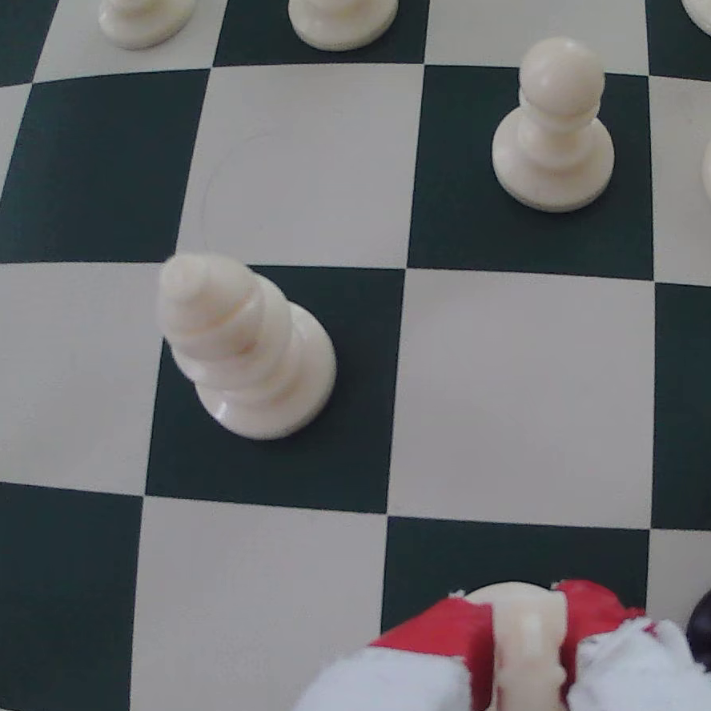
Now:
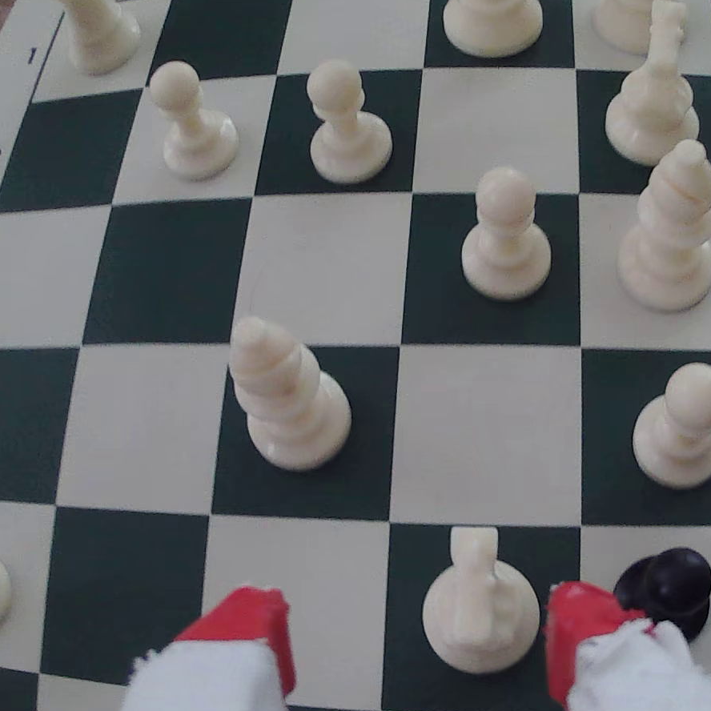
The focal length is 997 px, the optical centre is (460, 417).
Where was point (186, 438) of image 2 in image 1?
[113, 391]
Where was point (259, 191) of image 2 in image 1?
[219, 61]
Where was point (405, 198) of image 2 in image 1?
[415, 71]
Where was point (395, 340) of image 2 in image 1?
[400, 261]
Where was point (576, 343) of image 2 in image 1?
[647, 275]
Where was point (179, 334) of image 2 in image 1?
[109, 250]
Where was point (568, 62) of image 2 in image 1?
out of view
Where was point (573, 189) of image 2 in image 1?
[641, 69]
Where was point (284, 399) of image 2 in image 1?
[241, 360]
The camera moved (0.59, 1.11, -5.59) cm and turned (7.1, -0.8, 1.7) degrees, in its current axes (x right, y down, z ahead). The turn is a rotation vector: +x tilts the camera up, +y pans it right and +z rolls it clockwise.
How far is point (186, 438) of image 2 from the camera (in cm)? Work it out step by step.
In image 1: (113, 391)
Lens distortion: too large to triangulate
Depth by eye ≈ 20.2 cm
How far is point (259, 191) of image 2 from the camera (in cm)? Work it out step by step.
In image 1: (219, 61)
Lens distortion: too large to triangulate
Depth by eye ≈ 22.1 cm
